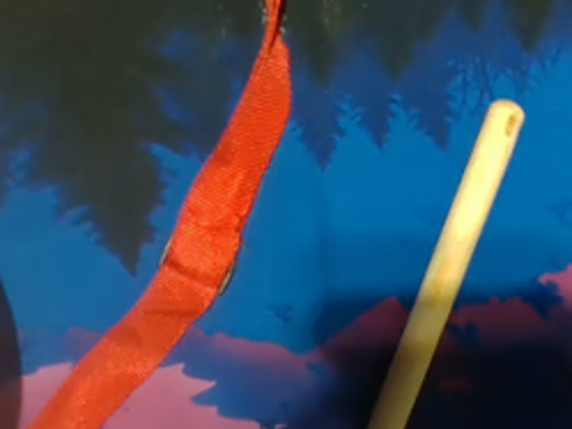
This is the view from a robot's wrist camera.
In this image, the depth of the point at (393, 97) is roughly 16.2in.
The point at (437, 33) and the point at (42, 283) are 7.3in apart.
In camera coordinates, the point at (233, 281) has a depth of 16.5in.
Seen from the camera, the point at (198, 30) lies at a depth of 16.2in.
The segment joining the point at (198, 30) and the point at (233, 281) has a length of 3.9in.
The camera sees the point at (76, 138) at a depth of 16.3in.
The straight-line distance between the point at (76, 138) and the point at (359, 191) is 4.5in.
